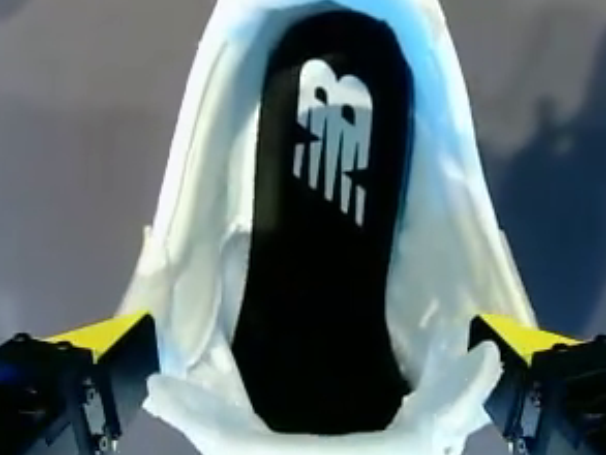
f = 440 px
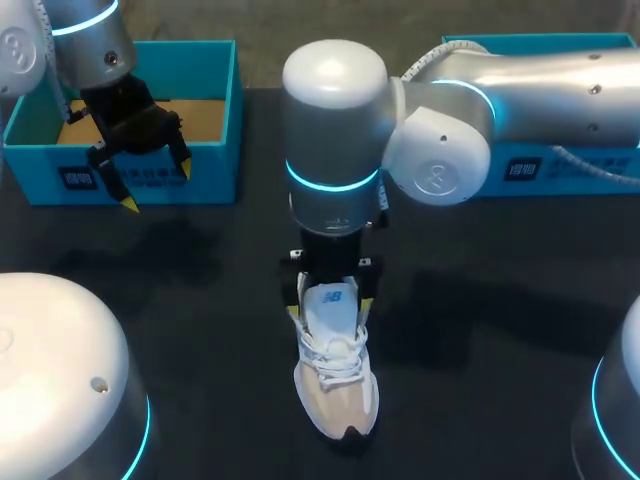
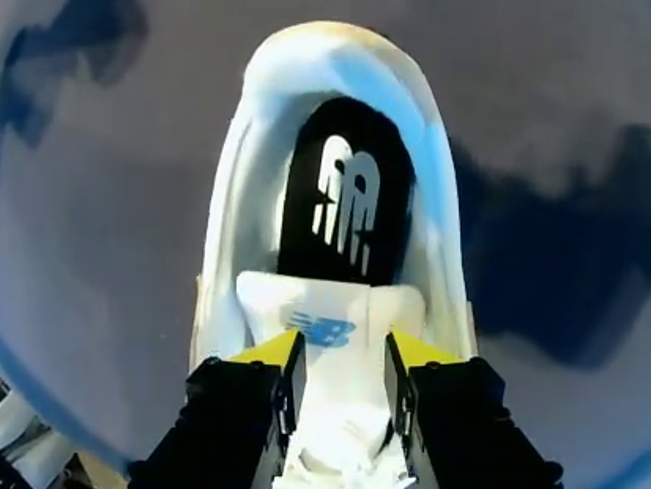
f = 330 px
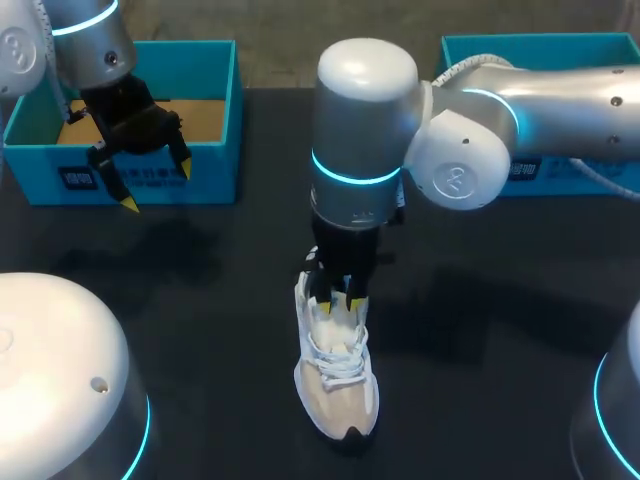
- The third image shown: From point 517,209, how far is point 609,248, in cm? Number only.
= 8.5
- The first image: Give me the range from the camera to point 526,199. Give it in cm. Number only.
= 20.3
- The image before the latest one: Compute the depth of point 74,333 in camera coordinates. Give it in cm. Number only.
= 25.2
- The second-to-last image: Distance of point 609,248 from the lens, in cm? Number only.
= 16.9
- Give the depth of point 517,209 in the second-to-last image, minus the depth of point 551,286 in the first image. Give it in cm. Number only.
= -3.6
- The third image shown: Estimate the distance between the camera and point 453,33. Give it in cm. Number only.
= 16.0
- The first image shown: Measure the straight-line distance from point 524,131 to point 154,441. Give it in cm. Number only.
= 28.0
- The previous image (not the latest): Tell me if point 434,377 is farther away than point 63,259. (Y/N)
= N.
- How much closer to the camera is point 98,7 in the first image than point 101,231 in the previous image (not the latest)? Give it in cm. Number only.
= 3.2
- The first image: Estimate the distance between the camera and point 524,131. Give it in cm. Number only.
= 19.5
